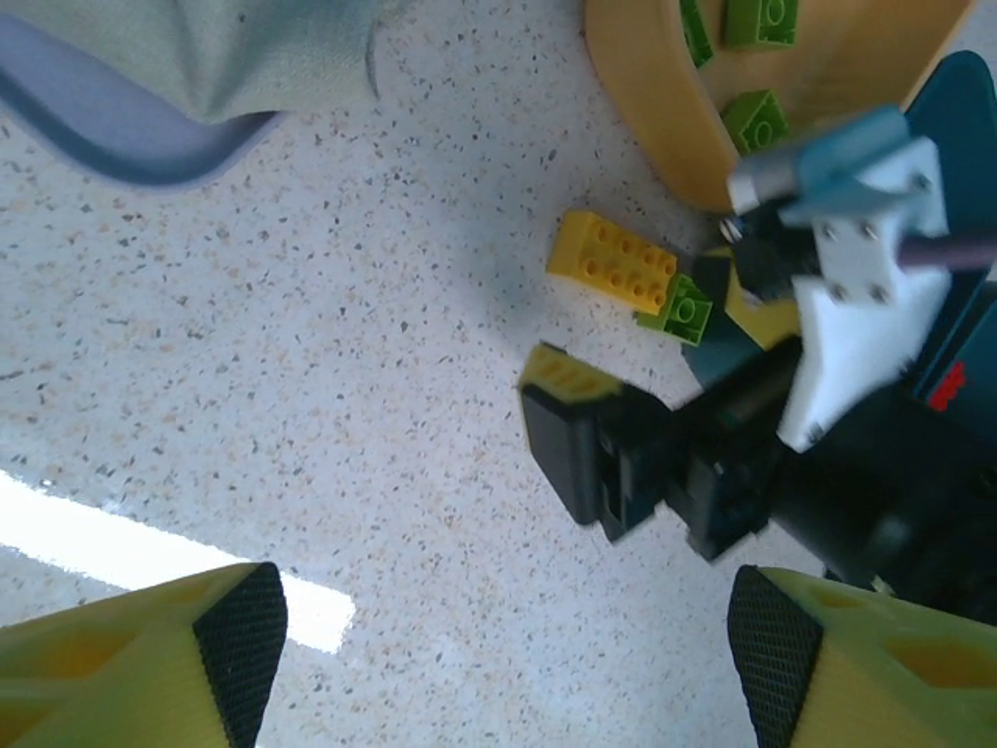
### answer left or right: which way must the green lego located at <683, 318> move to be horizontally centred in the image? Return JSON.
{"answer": "left"}

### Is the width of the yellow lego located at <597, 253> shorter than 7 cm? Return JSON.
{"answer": true}

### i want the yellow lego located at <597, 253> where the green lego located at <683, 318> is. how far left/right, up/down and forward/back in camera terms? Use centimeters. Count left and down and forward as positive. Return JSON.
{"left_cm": -5.2, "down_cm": 2.7, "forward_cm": 4.1}

